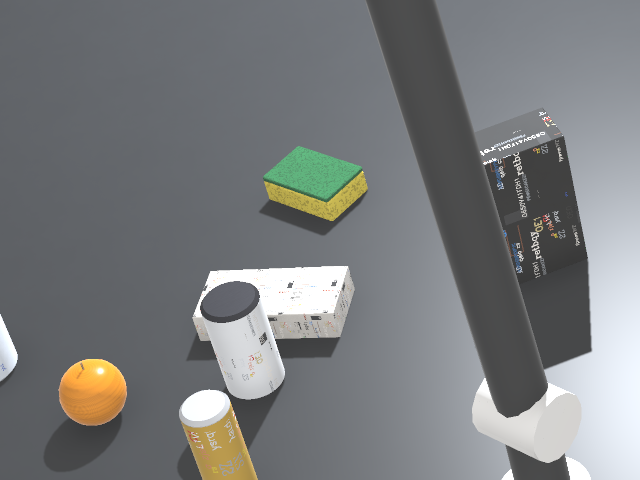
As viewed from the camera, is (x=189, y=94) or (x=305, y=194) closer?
(x=305, y=194)

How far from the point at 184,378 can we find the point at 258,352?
133 mm

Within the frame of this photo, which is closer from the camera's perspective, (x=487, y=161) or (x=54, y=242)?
(x=487, y=161)

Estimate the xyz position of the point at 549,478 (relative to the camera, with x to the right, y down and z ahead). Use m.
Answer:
(0.218, 0.227, 1.960)

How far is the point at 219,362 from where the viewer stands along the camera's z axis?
2.23m

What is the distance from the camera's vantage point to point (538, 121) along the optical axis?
2.23 meters

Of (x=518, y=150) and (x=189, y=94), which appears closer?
(x=518, y=150)

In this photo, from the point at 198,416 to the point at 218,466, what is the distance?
62 mm

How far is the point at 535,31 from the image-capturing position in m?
2.69

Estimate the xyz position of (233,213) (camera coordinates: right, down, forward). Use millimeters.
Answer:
(-106, -33, 2529)

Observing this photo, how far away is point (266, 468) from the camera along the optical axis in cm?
216.2

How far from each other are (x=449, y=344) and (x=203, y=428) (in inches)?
13.31

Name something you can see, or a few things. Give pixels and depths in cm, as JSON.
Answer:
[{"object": "can", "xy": [242, 340], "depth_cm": 219.4}, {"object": "box", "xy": [293, 299], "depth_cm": 231.2}]

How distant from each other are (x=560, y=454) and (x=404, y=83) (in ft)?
1.49

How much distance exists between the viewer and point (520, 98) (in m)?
2.58

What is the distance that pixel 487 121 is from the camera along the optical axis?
255.7 cm

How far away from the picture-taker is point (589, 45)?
8.644ft

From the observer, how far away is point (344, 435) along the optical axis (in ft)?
7.13
